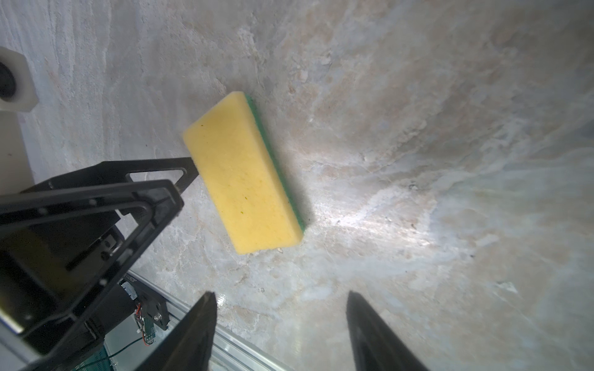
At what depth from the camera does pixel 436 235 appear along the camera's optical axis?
132 mm

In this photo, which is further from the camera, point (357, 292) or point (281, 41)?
point (357, 292)

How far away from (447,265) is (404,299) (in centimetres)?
4.1

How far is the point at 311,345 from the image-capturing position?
21.8cm

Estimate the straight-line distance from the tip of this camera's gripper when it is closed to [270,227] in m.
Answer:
0.07

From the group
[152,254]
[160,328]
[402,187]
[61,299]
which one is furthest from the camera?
[160,328]

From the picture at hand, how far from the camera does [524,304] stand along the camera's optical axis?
0.12 m

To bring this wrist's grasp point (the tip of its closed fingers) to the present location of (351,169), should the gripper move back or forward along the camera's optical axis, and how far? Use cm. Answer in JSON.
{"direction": "forward", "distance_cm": 5.0}

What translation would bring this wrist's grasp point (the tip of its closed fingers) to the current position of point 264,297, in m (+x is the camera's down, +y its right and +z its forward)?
(0.065, -0.018, 0.135)

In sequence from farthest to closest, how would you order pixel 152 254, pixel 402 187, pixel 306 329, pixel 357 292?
pixel 152 254 > pixel 306 329 > pixel 357 292 > pixel 402 187

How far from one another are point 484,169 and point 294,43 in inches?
5.16

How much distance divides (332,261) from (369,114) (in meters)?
0.11

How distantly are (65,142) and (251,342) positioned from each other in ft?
1.41

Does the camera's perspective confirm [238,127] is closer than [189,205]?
Yes

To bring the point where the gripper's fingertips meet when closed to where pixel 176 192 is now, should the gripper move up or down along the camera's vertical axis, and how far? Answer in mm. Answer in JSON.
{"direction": "up", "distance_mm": 47}

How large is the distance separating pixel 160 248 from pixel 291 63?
0.975 feet

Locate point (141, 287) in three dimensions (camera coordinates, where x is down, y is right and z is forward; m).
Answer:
(0.172, -0.251, 0.374)

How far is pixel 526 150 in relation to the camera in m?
0.10

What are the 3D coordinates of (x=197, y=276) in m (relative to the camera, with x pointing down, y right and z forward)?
(0.116, -0.113, 0.282)

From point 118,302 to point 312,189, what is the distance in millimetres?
417

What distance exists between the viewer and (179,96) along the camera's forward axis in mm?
200

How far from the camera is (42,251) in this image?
91 mm

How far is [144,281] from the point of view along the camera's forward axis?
1.226ft

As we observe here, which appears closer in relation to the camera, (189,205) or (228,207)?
(228,207)

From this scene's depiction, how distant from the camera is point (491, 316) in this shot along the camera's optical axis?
130 mm

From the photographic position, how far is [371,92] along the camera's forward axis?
125 mm

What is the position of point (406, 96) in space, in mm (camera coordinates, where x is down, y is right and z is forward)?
(-48, 71, 118)
